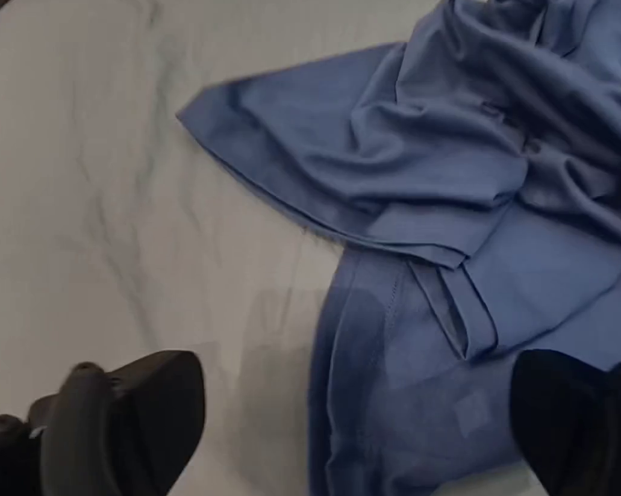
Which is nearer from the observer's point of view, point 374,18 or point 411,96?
point 411,96

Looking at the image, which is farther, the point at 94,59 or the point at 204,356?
the point at 94,59

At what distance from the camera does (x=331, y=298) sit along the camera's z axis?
13.6 centimetres

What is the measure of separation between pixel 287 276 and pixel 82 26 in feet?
1.369

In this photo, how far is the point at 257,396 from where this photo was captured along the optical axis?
12.5 centimetres

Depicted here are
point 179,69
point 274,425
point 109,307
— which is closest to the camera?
point 274,425

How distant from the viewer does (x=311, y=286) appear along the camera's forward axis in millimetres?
142

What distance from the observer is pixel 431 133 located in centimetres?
16.4

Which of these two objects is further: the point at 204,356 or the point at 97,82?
the point at 97,82

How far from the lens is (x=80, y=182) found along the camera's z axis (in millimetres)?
182

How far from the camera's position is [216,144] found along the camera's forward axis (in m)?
0.176

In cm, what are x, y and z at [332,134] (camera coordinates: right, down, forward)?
(1.1, -5.9, 17.0)

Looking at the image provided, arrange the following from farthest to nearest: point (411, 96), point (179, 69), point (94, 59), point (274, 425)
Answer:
point (94, 59) > point (179, 69) > point (411, 96) > point (274, 425)

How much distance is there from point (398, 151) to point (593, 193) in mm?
102

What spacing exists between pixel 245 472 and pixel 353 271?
9.2 centimetres

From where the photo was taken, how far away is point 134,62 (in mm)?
237

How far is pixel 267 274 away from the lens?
14.7 centimetres

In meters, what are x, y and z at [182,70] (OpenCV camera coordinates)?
(-0.100, -0.128, 0.222)

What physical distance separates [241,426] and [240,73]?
0.686 feet

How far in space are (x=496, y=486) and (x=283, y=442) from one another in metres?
0.084

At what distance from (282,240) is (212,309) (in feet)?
0.141

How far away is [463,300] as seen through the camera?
12.5cm

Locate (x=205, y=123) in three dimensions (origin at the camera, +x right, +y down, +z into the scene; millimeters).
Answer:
(-62, -70, 184)
